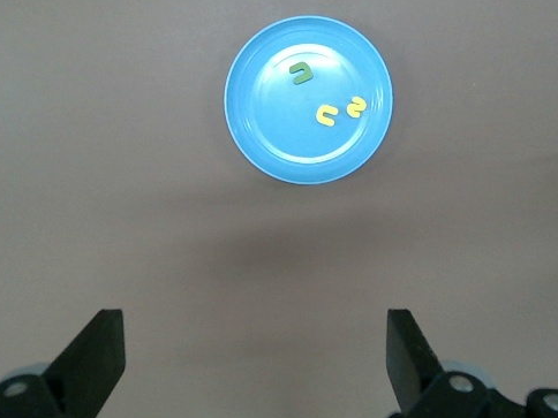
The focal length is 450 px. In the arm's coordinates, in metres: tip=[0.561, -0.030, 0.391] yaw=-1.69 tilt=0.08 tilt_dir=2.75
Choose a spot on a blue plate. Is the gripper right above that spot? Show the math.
Blue plate: pixel (295, 142)
Going straight down, the gripper lands at: (283, 147)
Error right in the picture ≈ 0.014 m
Error up in the picture ≈ 0.006 m
Picture right, in the arm's axes = (cos(yaw), sin(yaw)) = (cos(-1.69), sin(-1.69)) = (-0.119, -0.993)
Picture up, in the arm's axes = (-sin(yaw), cos(yaw)) = (0.993, -0.119)
Move = error right · picture right + error up · picture up = 0.014 · (-0.119, -0.993) + 0.006 · (0.993, -0.119) = (0.004, -0.015) m
Goal = tip + move = (0.561, -0.030) + (0.004, -0.015) = (0.565, -0.045) m
Distance to move = √(0.004² + (-0.015)²) = 0.016 m
Lined up (within 0.02 m)? 0.016 < 0.02, so yes
